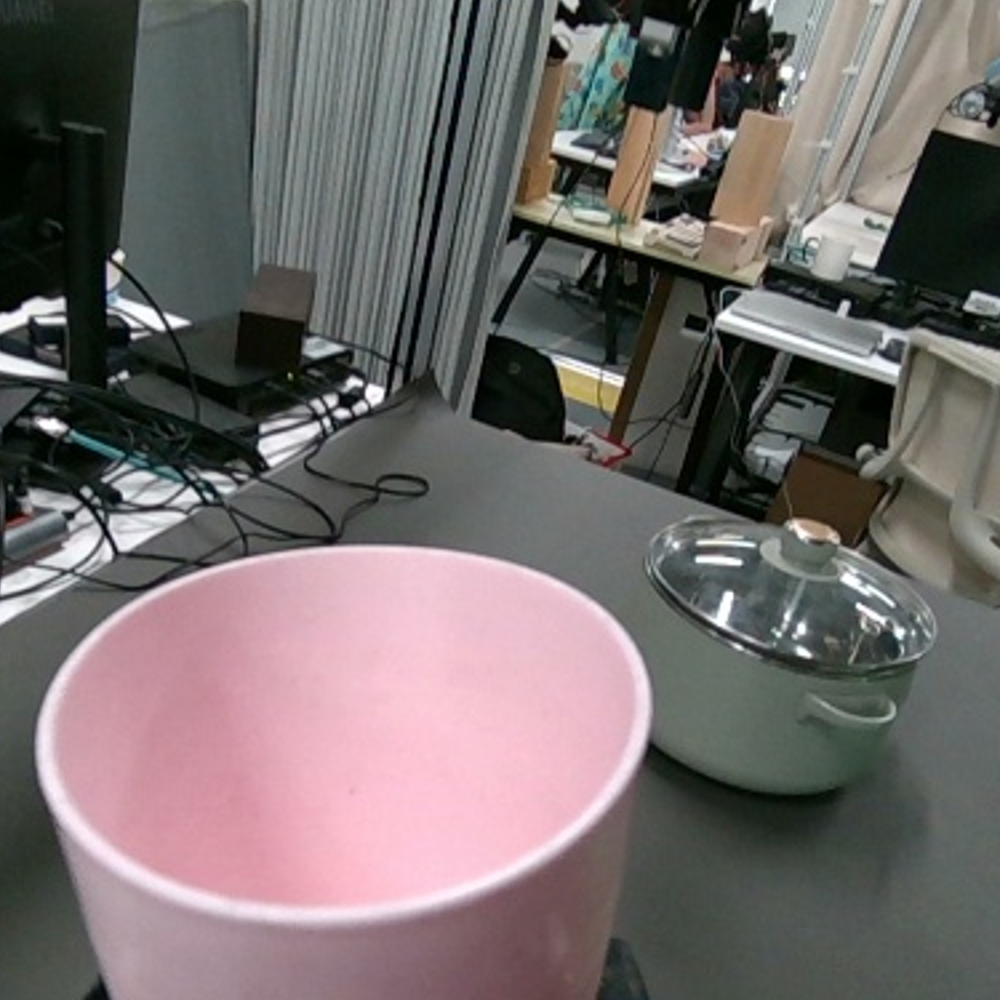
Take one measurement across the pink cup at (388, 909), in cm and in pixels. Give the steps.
Physical size ≈ 5.5 cm
Opposite edges: (84, 909), (612, 909)
Size in pixels = 612 - 84 = 528 px
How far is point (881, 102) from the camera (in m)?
3.315
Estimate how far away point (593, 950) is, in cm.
11.5
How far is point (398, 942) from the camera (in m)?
0.092
